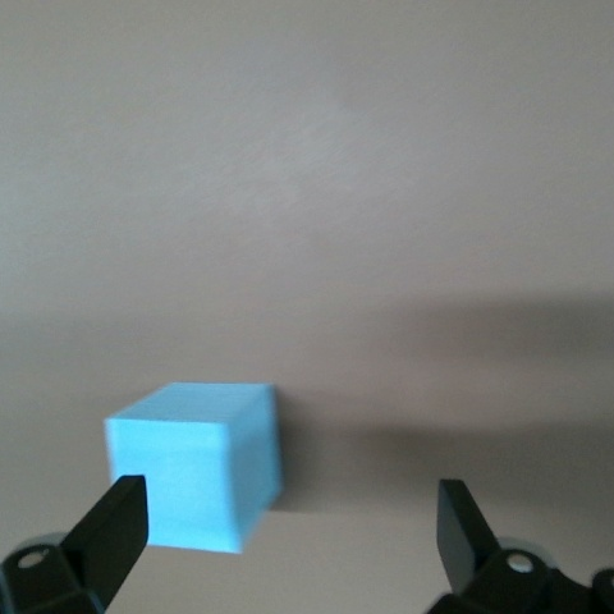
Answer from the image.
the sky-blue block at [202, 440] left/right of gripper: Left.
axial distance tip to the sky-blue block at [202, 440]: 0.04 m.
